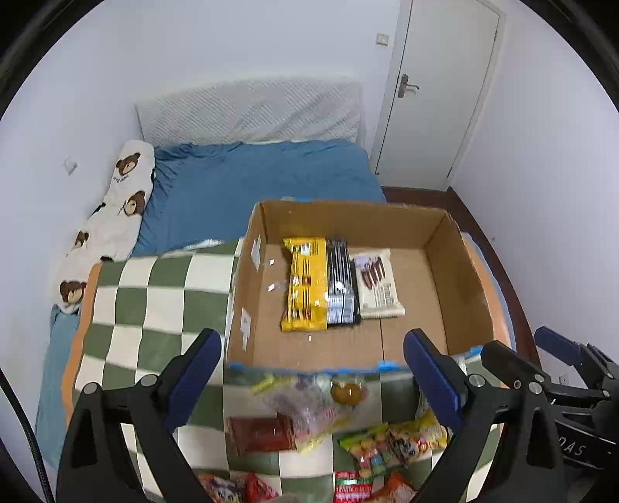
In three-dimensional space, how far apart are pixel (437, 311) and the bear-print pillow at (115, 216)?
a) 127 cm
b) 79 cm
-> a)
Given 17 cm, is pixel (399, 357) nearer the camera than that?
a) No
b) Yes
-> a)
Is the separation between the blue sheet at (263, 178) and the camera under 300 cm?
a) Yes
b) No
-> a)
How far from the camera would you say the open cardboard box at (460, 286) is?
a) 48 cm
b) 32 cm
c) 71 cm
d) 22 cm
-> b)
Work out how far the white door at (441, 89) is from the camera's viewpoint.
a) 72 cm
b) 119 cm
-> b)
Determine the distance from the white door at (441, 89) to the open cardboard box at (460, 286).
a) 314 cm
b) 50 cm
c) 93 cm
d) 170 cm
-> d)
Give me the range from the camera to the bear-print pillow at (115, 216).
a) 82 cm
b) 139 cm
-> a)
